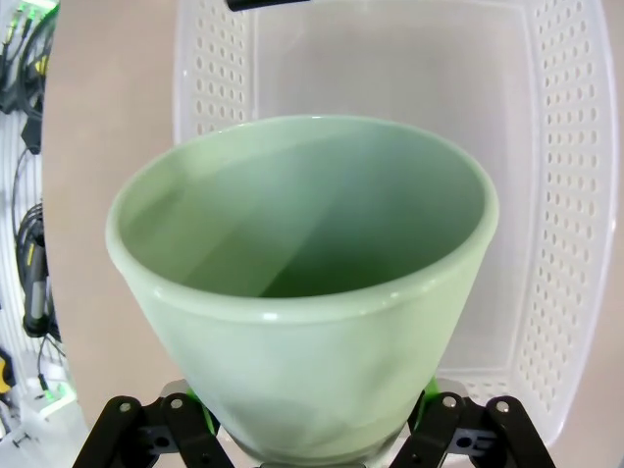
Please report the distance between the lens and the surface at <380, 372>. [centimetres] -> I'd estimate 6.6 centimetres.
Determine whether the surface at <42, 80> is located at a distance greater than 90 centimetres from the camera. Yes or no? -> No
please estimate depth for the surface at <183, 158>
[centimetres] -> 10.4 centimetres, roughly.
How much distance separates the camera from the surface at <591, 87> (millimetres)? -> About 129 millimetres from the camera.
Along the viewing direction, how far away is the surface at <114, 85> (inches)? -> I'd estimate 10.1 inches.
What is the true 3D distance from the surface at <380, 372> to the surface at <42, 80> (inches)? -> Roughly 24.7 inches.
